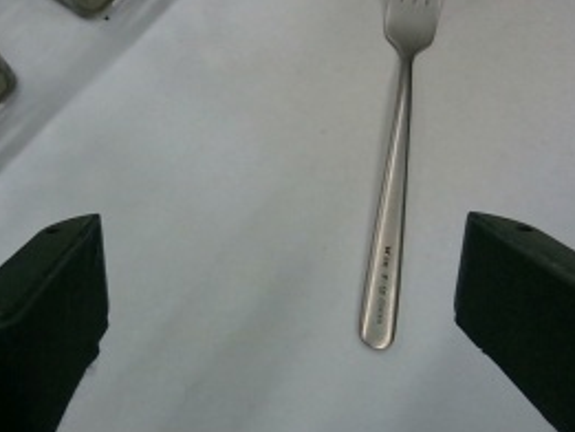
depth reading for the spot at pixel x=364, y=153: 0.205 meters
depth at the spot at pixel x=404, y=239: 0.194 meters
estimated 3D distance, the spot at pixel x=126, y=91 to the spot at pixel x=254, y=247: 0.092 meters
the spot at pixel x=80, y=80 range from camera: 0.207 meters
